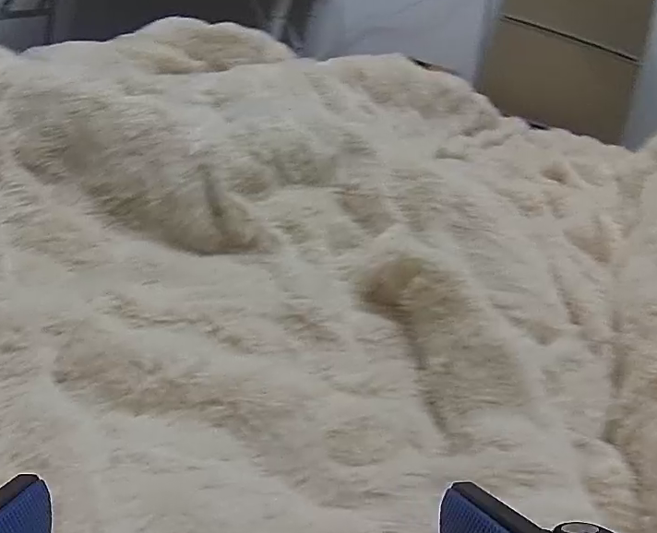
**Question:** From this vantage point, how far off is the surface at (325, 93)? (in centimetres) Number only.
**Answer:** 91.0

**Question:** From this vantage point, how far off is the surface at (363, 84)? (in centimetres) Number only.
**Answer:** 105.6

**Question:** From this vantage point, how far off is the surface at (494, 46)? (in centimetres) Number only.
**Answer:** 164.3

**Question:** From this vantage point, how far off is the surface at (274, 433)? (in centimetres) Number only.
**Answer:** 31.7

